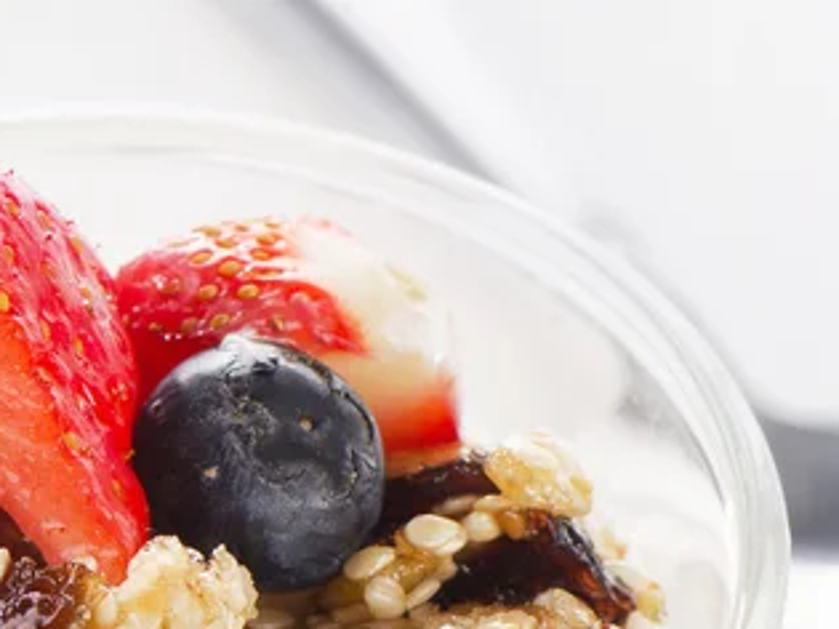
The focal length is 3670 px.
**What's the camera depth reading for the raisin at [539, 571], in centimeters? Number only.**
22.9

